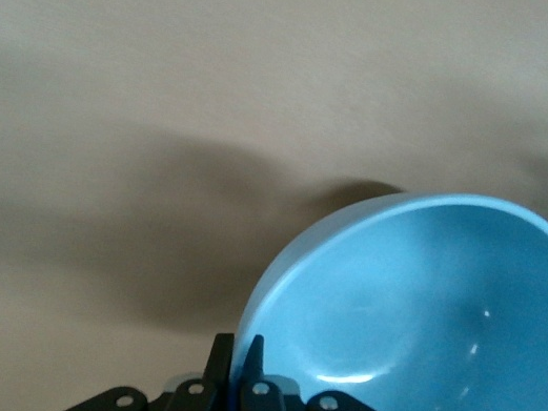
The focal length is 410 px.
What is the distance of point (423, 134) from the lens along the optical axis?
11.45 inches

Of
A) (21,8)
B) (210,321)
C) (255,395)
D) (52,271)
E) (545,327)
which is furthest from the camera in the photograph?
(210,321)

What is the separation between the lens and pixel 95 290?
0.27 metres

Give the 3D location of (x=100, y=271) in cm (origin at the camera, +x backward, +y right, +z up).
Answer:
(-26.3, -11.4, -4.4)

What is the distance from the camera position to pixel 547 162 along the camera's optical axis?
320 mm

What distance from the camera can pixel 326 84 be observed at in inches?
10.50

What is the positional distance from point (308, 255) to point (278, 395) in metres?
0.04

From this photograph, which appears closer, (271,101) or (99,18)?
(99,18)

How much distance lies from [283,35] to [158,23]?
2.92 inches

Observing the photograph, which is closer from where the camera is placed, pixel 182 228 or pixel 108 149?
pixel 108 149

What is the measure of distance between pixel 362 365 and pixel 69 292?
18.9 centimetres

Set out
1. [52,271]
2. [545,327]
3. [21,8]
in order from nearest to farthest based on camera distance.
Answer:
[545,327] < [21,8] < [52,271]

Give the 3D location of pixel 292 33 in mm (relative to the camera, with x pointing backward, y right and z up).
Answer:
(-254, 11, 106)

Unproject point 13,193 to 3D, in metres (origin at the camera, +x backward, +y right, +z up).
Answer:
(-0.240, -0.157, 0.007)

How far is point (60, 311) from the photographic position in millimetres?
263

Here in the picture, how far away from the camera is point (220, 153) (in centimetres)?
26.2

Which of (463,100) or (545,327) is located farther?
(463,100)

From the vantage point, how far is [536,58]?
29.5cm

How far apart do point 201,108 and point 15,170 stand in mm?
116

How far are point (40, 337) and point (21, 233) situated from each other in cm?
7.3

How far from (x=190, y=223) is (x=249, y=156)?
5.9 cm

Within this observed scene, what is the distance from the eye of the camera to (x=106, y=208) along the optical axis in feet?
0.83

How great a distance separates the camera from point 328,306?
193 millimetres
